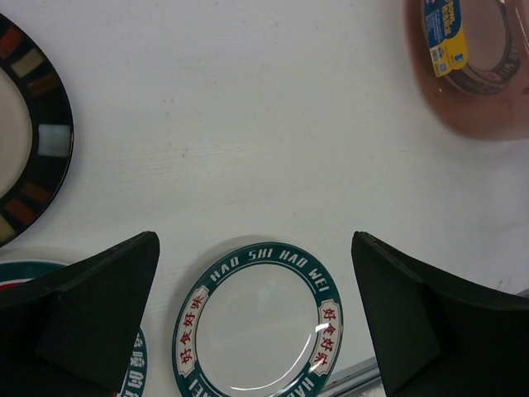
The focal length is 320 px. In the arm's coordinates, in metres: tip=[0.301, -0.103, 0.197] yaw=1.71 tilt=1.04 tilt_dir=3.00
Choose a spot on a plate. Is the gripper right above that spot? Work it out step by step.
Plate: pixel (258, 328)
Where the gripper would land: (179, 234)
Gap right in the image ≈ 0.087 m
Gap up in the image ≈ -0.103 m
Image right, in the arm's axes = (cos(yaw), sin(yaw)) = (cos(1.71), sin(1.71)) = (-0.139, 0.990)
Image up, in the arm's axes = (-sin(yaw), cos(yaw)) = (-0.990, -0.139)
Move = gap right · image right + gap up · image up = 0.087 · (-0.139, 0.990) + (-0.103) · (-0.990, -0.139) = (0.090, 0.100) m
Target = tip + move = (0.301, -0.103) + (0.090, 0.100) = (0.391, -0.003) m
Length of the move = √(0.090² + 0.100²) = 0.135 m
Lined up (within 0.02 m)? 0.135 ≥ 0.02, so no
